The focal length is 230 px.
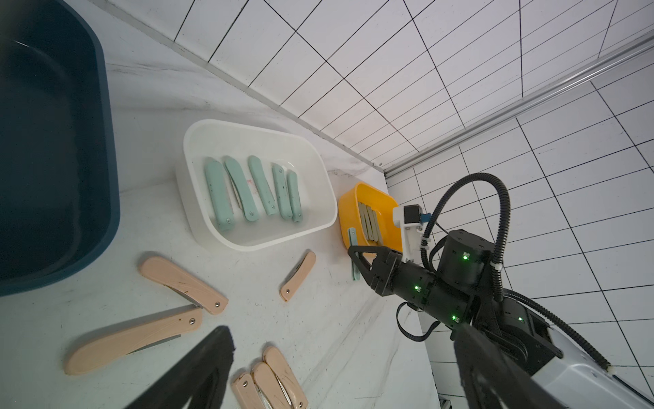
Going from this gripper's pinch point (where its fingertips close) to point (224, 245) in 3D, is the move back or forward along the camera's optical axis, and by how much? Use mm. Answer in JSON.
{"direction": "forward", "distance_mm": 157}

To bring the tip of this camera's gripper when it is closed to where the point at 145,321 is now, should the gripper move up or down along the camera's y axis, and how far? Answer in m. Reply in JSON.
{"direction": "down", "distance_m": 0.057}

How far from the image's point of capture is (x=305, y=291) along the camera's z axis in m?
0.395

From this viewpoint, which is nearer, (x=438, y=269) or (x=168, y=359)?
(x=168, y=359)

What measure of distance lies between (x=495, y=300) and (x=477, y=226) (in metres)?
0.503

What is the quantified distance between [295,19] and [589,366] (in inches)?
22.38

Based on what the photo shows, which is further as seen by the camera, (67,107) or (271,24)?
(271,24)

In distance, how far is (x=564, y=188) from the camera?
1.983 ft

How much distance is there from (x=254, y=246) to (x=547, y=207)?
751 millimetres

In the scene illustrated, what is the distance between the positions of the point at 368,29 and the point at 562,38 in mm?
461

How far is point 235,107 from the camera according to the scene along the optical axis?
40.4 centimetres

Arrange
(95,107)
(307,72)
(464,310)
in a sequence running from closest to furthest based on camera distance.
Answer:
1. (95,107)
2. (464,310)
3. (307,72)

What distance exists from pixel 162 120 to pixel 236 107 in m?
0.130

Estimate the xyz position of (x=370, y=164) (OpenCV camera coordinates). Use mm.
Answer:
(119, -140, 847)

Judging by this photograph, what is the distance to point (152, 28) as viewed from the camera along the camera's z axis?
0.347m

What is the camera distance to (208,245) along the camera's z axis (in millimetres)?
275

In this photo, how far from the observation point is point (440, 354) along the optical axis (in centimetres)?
72.4

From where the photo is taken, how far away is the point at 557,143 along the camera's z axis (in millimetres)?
629

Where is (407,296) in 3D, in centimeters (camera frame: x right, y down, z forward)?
(10.5, 12.8, 34.7)

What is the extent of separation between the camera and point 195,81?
0.357 m

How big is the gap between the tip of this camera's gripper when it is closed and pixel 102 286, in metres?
0.249

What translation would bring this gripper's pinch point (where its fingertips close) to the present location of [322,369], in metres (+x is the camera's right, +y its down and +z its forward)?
(-0.027, 0.199, 0.278)

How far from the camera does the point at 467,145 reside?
78.0 cm

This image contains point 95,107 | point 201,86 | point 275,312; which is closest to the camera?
point 95,107

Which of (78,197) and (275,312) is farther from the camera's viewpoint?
(275,312)

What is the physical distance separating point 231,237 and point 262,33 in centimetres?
32.3

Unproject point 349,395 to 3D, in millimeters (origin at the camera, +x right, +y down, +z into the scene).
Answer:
(18, 309, 398)
